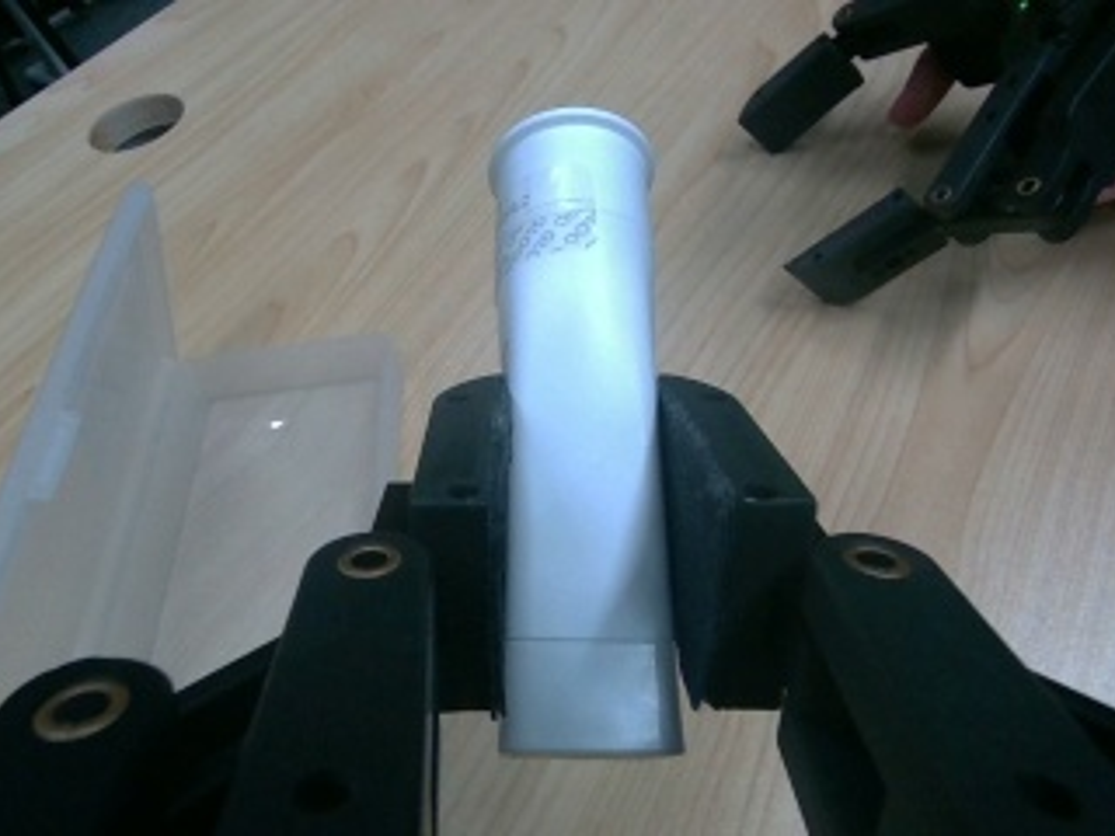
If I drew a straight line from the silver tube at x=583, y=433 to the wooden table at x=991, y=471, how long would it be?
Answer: ~16.2 centimeters
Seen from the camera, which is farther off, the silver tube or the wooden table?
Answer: The wooden table
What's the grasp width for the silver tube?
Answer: ~1.9 centimeters
